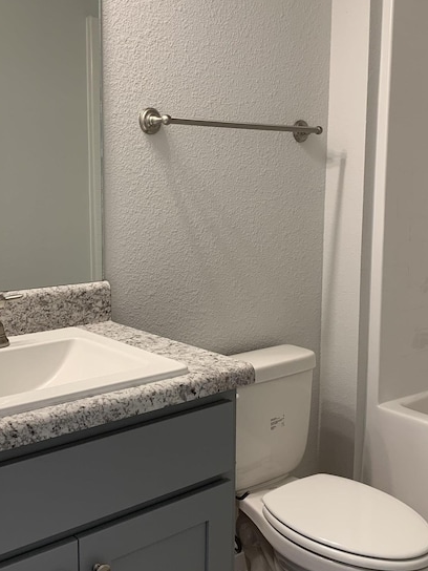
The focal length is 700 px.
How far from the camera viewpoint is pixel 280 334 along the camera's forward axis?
86.6 inches

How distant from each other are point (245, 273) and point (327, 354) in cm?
45

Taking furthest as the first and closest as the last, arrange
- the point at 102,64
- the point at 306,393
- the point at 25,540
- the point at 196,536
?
the point at 306,393, the point at 102,64, the point at 196,536, the point at 25,540

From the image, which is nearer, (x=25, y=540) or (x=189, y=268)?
(x=25, y=540)

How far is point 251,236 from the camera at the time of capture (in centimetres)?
207

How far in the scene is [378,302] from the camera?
219 centimetres

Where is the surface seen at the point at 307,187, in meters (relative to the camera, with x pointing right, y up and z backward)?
(0.29, 0.31, -2.21)

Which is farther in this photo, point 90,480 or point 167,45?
point 167,45

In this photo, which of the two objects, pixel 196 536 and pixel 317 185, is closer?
pixel 196 536

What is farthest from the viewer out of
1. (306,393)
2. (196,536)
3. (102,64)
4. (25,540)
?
(306,393)

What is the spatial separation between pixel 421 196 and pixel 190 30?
0.92 metres

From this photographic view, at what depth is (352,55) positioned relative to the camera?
2.13m

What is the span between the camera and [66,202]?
164cm

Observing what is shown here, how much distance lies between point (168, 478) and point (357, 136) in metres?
1.29

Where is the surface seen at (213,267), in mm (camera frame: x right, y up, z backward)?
(-2, 52, -1979)

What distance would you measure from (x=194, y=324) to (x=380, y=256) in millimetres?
637

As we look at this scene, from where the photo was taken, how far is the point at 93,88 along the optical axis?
1.65 m

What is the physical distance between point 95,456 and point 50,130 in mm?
795

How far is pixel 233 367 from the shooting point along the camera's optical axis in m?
1.34

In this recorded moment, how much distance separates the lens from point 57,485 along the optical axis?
1108mm

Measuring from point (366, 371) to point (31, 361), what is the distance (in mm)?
1177

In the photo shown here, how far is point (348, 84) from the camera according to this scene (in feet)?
7.07

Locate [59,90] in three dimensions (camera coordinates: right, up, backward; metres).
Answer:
(-0.35, 0.45, -1.59)
